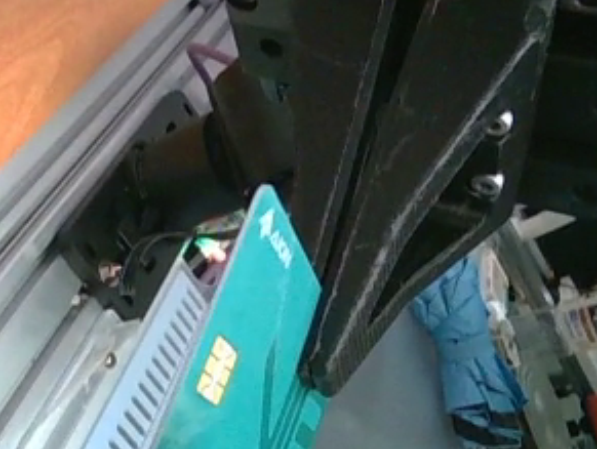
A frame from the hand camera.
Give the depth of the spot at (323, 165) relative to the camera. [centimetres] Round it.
about 16 cm
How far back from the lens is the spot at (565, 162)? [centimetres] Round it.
about 19 cm
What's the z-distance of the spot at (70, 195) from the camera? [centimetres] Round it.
about 45 cm
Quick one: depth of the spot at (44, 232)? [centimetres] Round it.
about 42 cm
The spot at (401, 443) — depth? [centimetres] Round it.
about 73 cm
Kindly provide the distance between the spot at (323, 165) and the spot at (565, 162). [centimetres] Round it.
about 7 cm
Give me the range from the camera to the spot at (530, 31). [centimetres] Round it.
about 16 cm
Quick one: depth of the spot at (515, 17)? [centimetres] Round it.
about 16 cm
